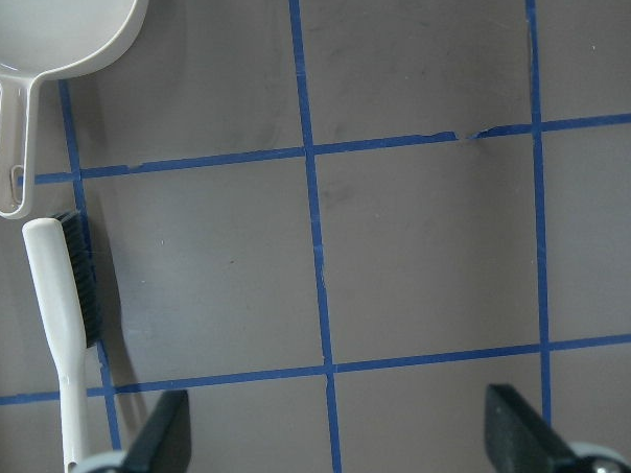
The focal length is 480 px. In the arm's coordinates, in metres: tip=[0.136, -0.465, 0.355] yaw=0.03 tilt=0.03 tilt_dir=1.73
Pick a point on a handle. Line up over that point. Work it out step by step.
Handle: pixel (19, 94)
Going straight down, the gripper lands at: (313, 257)
Error right in the image ≈ -0.272 m
Error up in the image ≈ 0.164 m
Image right, in the arm's axes = (cos(yaw), sin(yaw)) = (cos(0.03), sin(0.03)) = (1.000, 0.030)
Image up, in the arm's axes = (-sin(yaw), cos(yaw)) = (-0.030, 1.000)
Move = error right × image right + error up × image up = -0.272 × (1.000, 0.030) + 0.164 × (-0.030, 1.000) = (-0.277, 0.156) m
New position = tip + move = (0.136, -0.465) + (-0.277, 0.156) = (-0.141, -0.309) m
Distance to move = √((-0.277)² + 0.156²) = 0.318 m
Lined up before the move (within 0.02 m)? 0.318 ≥ 0.02, so no
